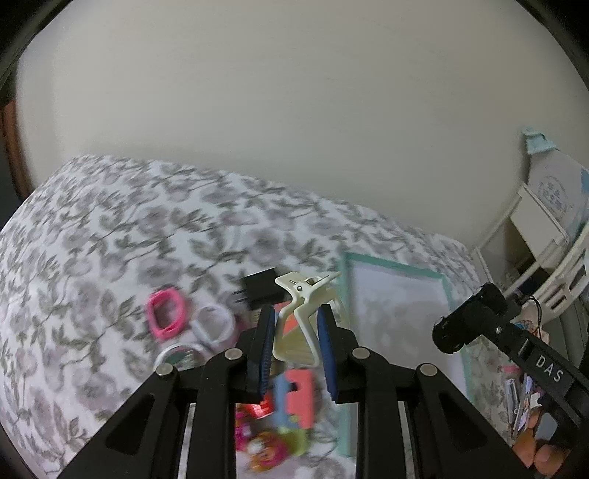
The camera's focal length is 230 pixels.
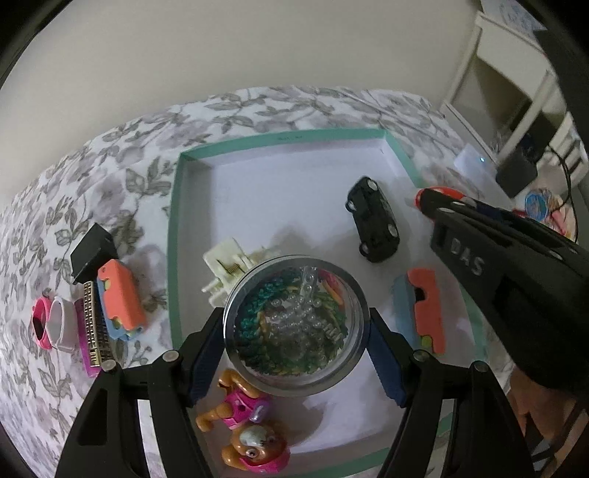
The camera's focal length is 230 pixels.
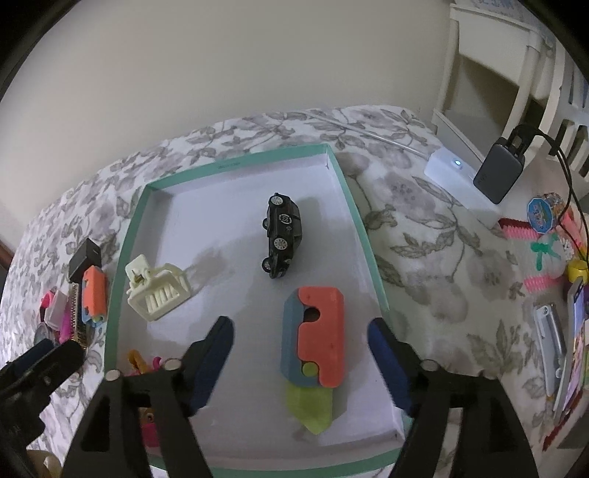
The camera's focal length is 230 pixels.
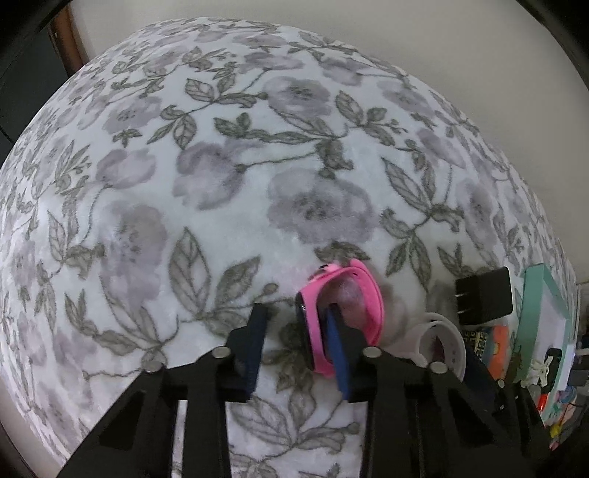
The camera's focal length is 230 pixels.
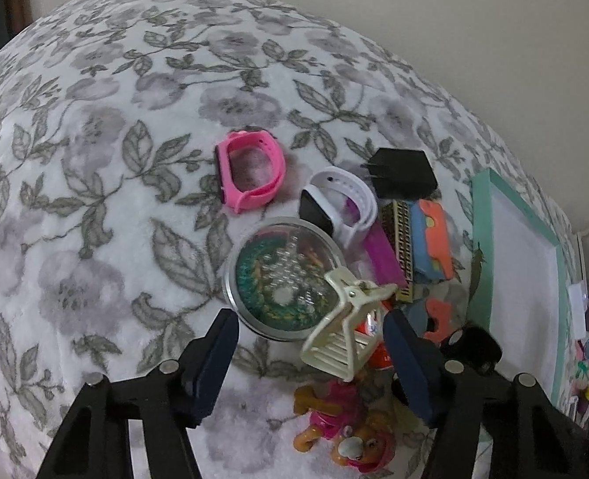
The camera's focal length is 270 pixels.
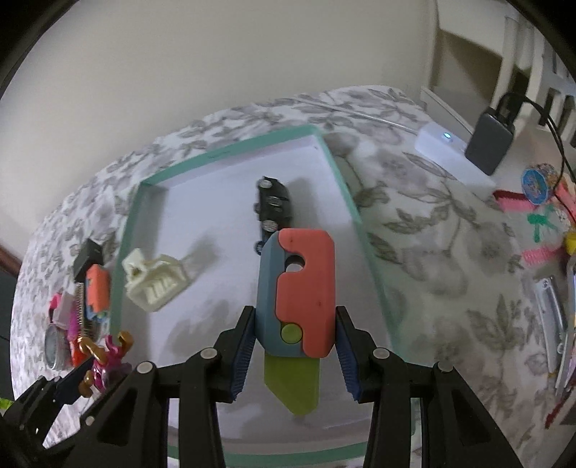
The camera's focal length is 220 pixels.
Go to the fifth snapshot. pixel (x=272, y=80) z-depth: 24 centimetres
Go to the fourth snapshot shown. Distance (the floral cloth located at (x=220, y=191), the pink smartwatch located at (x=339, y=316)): 11 centimetres
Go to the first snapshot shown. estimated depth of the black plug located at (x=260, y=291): 28 centimetres
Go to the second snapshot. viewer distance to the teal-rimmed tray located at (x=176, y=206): 17 centimetres
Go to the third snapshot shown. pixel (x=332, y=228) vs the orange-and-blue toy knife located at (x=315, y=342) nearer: the orange-and-blue toy knife located at (x=315, y=342)
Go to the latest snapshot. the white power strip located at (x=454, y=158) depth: 19 centimetres
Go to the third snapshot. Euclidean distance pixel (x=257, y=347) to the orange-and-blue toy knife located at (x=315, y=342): 5 centimetres
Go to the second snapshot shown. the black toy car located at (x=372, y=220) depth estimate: 17 centimetres
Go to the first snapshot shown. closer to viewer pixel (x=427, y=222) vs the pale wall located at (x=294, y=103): the pale wall located at (x=294, y=103)
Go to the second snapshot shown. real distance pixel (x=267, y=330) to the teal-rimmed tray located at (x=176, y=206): 14 centimetres
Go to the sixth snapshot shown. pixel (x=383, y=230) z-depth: 18 centimetres
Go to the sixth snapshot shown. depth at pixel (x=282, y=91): 33 centimetres
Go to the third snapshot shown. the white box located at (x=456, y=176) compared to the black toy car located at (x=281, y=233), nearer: the black toy car
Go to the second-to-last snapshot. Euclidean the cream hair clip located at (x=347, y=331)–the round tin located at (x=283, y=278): 5 centimetres
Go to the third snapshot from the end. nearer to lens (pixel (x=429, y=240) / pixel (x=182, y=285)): pixel (x=182, y=285)
